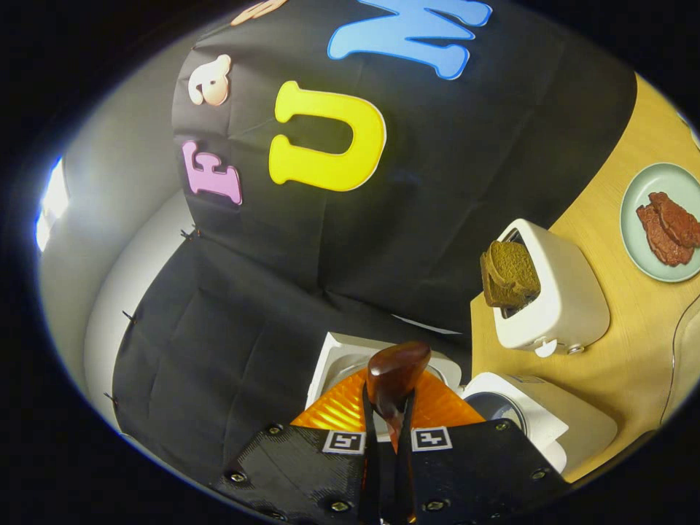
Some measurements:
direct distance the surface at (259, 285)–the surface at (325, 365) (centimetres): 63.6
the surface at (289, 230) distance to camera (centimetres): 67.9
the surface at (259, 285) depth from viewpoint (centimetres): 81.0
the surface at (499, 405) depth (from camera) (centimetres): 23.8
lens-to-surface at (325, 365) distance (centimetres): 25.0
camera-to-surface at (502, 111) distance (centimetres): 27.2
